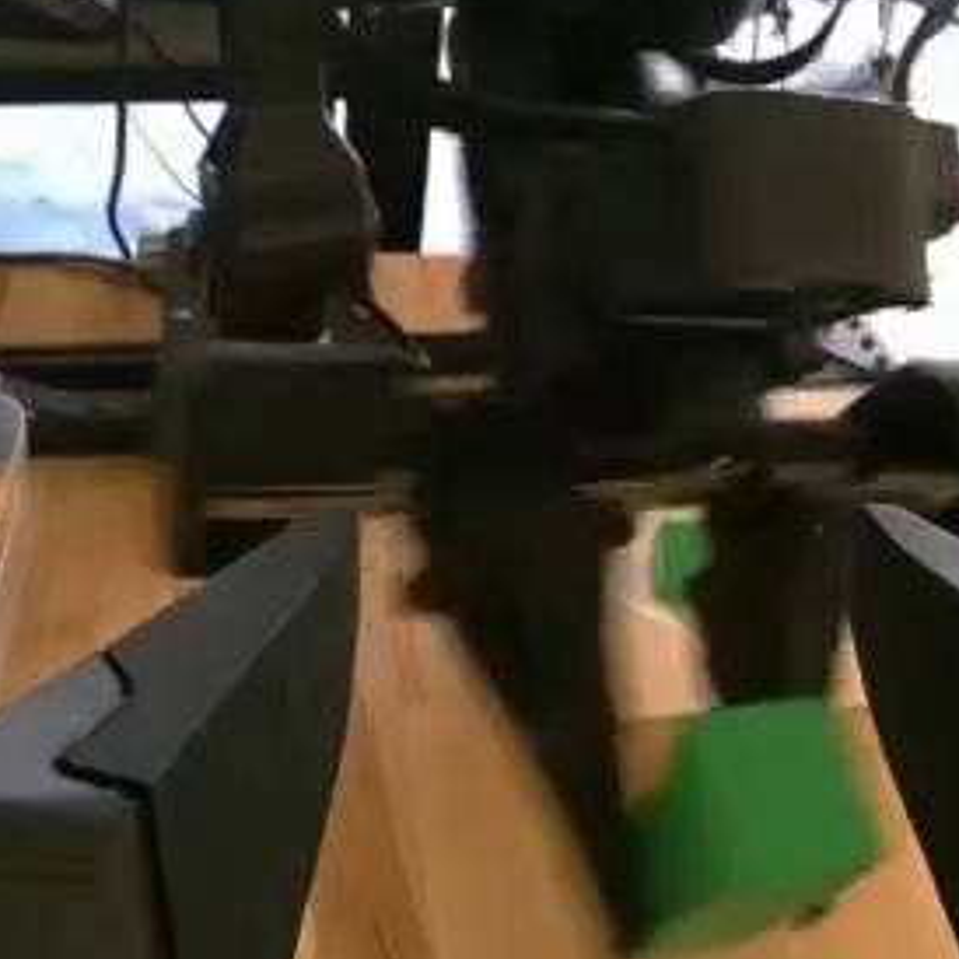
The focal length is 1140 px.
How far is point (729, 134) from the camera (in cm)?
18.1
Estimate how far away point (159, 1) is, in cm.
88.0
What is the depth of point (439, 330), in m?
0.72
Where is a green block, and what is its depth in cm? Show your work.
Location: (761, 820)
Endpoints: (637, 838), (866, 807)
Size in the image = √((866 − 637)² + (838 − 807)²) = 231 px
True size ≈ 3.7 cm
Depth = focal length × true size ÷ size in the image = 1140 × 3.7 ÷ 231 = 18.3 cm
